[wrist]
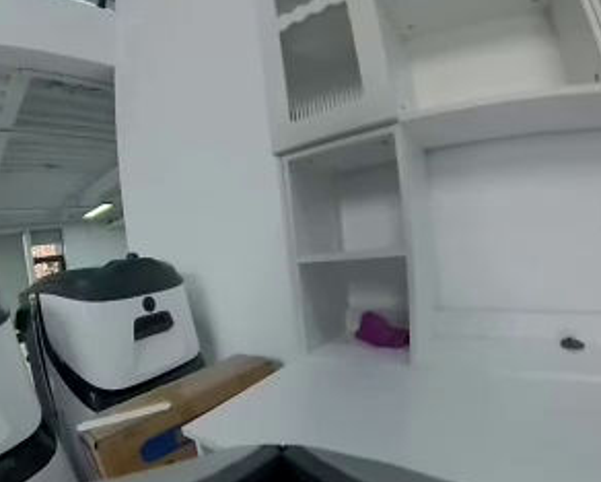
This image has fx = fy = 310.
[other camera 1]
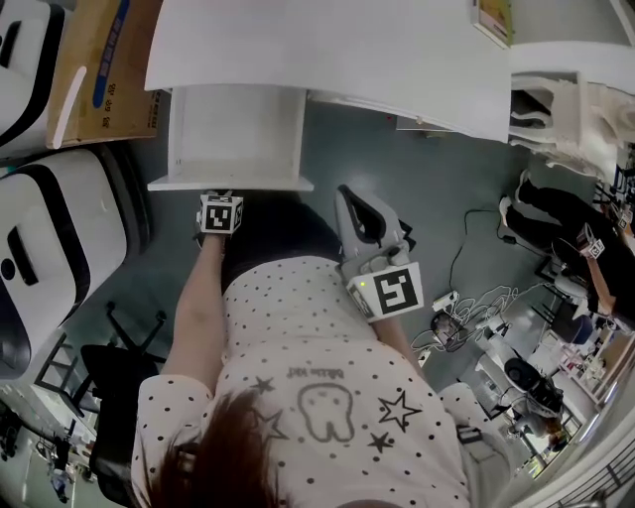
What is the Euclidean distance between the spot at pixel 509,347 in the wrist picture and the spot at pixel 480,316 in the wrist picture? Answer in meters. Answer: 0.106 meters
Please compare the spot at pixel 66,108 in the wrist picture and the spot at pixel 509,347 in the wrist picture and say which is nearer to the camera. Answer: The spot at pixel 509,347 in the wrist picture
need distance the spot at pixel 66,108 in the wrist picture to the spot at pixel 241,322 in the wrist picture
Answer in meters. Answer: 2.498 meters
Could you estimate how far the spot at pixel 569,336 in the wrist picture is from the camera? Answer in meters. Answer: 0.580 meters
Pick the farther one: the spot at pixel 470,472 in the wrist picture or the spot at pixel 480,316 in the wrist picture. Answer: The spot at pixel 480,316 in the wrist picture
